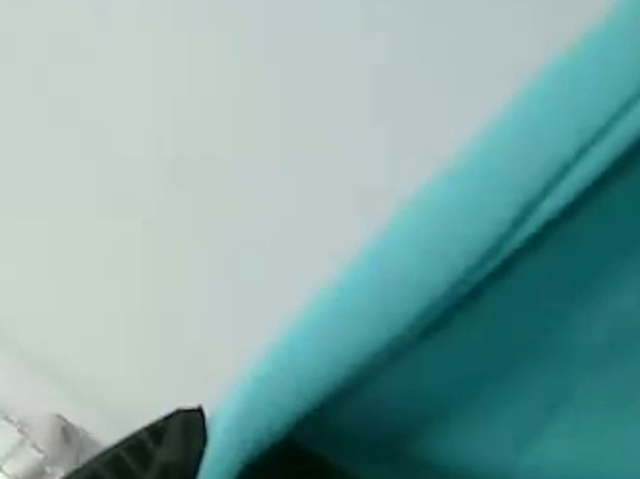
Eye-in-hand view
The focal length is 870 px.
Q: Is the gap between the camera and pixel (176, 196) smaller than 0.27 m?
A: no
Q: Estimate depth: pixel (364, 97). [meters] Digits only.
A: 0.522
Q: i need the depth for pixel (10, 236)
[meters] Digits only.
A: 0.576
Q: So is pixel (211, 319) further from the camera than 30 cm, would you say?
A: yes
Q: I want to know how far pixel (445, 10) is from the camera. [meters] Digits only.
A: 0.498
